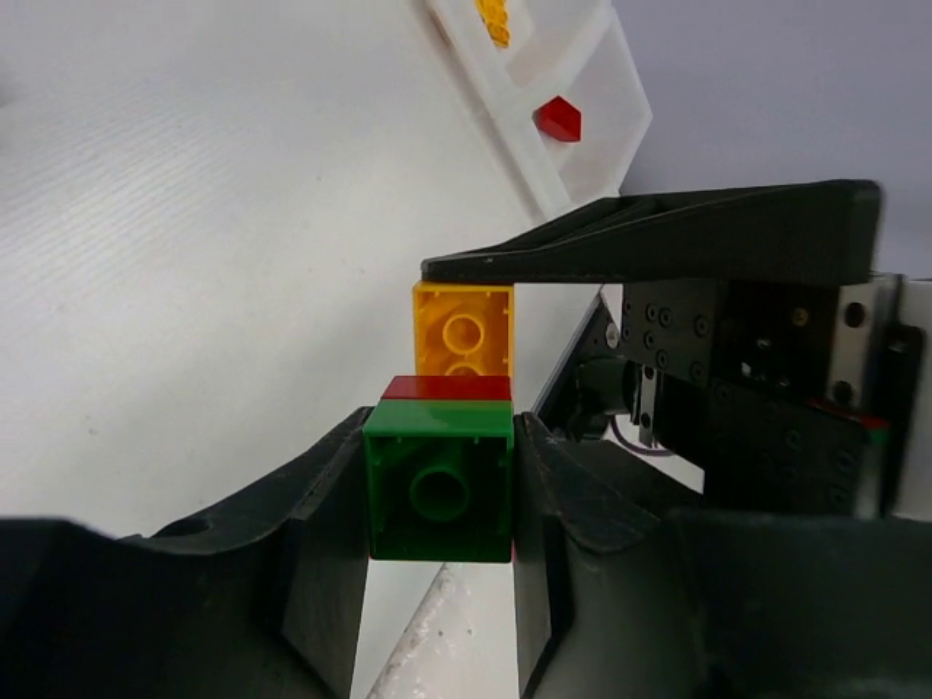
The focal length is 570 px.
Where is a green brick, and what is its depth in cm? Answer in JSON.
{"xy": [439, 455], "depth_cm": 12.3}
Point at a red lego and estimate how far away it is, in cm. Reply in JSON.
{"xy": [558, 117], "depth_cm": 54.5}
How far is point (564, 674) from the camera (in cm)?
7.4
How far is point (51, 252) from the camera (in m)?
0.26
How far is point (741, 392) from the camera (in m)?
0.17
